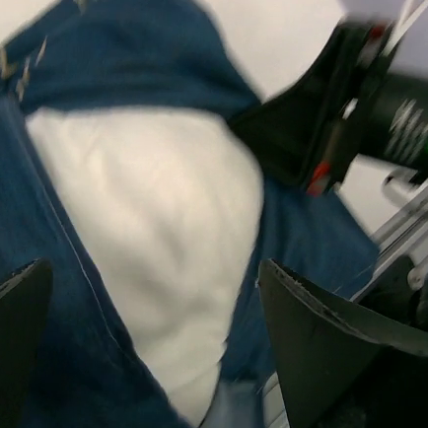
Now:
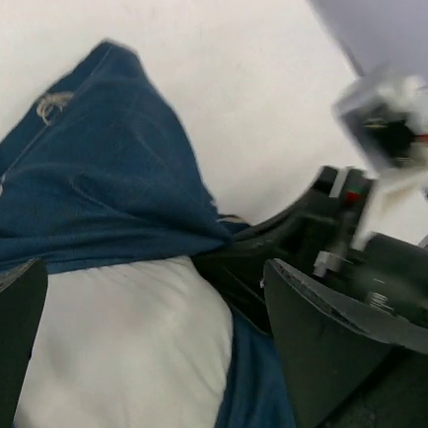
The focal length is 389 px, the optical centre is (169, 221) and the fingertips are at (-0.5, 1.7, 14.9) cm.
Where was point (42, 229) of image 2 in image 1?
[89, 71]
